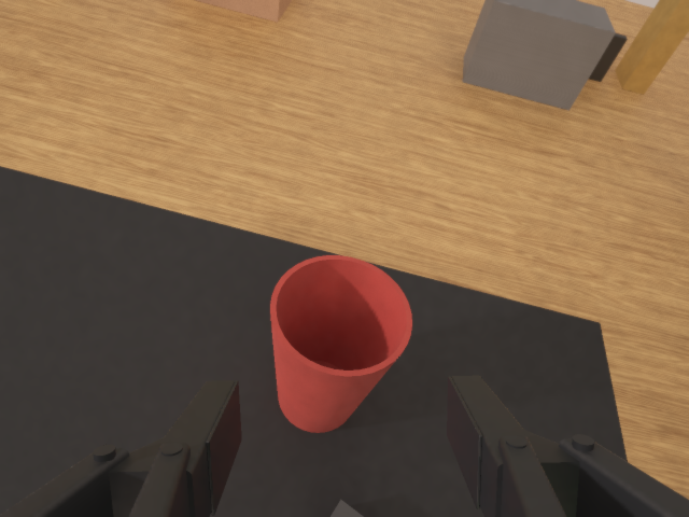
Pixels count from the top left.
> Break down the path from the hand to the spot at (584, 421) into its three gripper-frame parts. I need it in cm.
right 17.4; down 10.4; forward 18.0
> how far is the cup off the gripper centerline, left or right? I need it in cm.
left 0.5
> To grab the spot at (289, 308), do I steer left or right?
left
> how far do the fingers have to go forward to get to the cup
I need it in cm.
16.3
> Figure out whether the spot at (94, 332) lies left or right of the hand.
left
